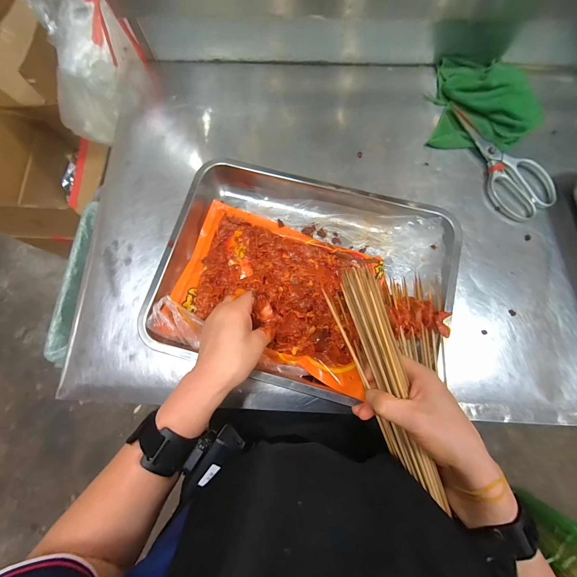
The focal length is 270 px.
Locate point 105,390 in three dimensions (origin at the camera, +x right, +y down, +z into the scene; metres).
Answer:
(-0.257, 0.142, 0.385)

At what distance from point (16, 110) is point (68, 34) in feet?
2.175

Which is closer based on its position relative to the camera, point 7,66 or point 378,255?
point 378,255

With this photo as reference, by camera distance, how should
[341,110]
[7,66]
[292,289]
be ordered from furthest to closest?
[7,66] → [341,110] → [292,289]

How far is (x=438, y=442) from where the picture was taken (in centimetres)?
23.3

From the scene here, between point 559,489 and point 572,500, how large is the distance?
1.73 inches

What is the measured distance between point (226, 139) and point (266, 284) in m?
0.279

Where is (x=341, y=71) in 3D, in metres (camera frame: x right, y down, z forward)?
(0.099, -0.403, 0.511)

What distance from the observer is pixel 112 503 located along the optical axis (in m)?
0.232

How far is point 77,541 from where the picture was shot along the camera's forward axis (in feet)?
0.718

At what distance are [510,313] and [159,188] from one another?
0.577 meters

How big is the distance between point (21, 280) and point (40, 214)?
1.599 feet

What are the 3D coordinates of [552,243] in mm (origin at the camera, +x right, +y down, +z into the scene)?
(415, -71, 432)

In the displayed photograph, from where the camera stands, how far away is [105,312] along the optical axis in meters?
0.408

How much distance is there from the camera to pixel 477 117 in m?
0.461

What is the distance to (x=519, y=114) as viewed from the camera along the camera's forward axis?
46.2 centimetres

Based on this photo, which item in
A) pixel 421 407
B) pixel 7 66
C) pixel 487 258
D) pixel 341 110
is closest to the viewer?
pixel 421 407

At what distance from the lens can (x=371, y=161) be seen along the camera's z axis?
46.6 centimetres

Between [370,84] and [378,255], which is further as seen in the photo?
[370,84]

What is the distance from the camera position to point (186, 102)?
0.499 m

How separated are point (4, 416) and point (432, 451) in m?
1.440

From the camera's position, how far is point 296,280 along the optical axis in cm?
38.8
